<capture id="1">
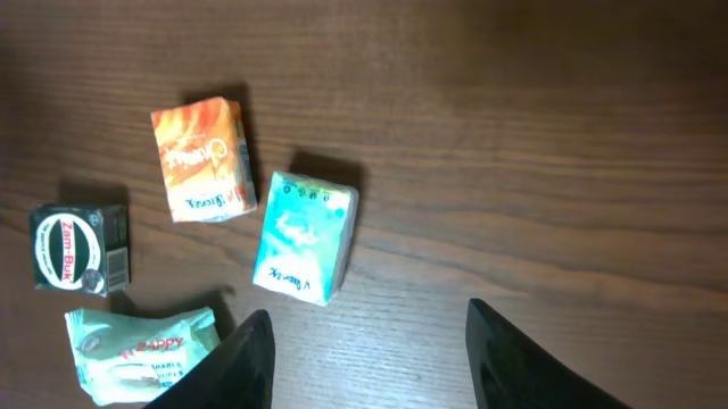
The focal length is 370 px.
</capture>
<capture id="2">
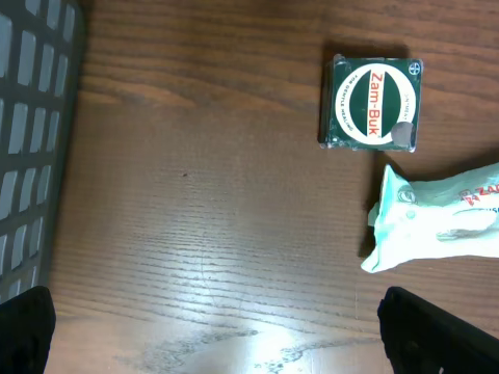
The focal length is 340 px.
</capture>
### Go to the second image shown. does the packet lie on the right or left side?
Right.

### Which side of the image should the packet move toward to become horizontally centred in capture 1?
Right.

